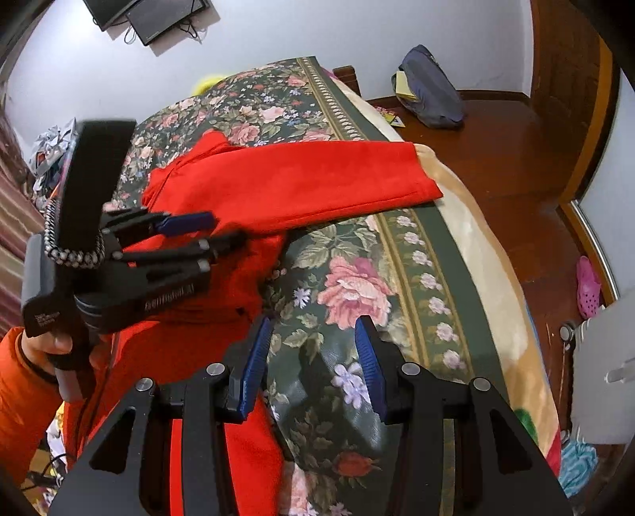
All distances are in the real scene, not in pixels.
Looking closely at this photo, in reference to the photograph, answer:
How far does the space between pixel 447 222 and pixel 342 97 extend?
369 mm

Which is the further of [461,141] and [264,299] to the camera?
[461,141]

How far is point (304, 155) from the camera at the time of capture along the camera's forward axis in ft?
0.743

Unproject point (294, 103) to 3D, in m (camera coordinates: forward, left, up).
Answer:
(0.423, 0.034, 0.325)

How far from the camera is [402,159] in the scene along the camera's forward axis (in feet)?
0.719

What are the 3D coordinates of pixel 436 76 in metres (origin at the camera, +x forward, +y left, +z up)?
(0.836, -0.635, 0.941)

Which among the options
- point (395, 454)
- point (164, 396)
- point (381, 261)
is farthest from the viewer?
point (381, 261)

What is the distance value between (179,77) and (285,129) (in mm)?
1172

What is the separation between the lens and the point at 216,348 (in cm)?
15.9

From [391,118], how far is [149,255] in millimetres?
1322

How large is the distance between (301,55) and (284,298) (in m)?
1.338

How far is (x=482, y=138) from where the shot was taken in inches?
35.45

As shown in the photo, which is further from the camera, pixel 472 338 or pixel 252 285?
pixel 252 285

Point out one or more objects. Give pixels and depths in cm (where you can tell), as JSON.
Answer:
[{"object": "wooden door", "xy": [567, 59]}, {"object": "pink shoe", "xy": [589, 286]}, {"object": "dark bag", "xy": [432, 91], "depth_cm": 87.5}]

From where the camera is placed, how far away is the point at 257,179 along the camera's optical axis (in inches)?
8.88

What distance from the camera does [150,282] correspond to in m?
0.109

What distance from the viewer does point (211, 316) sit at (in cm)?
16.7

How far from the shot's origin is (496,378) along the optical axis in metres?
0.105
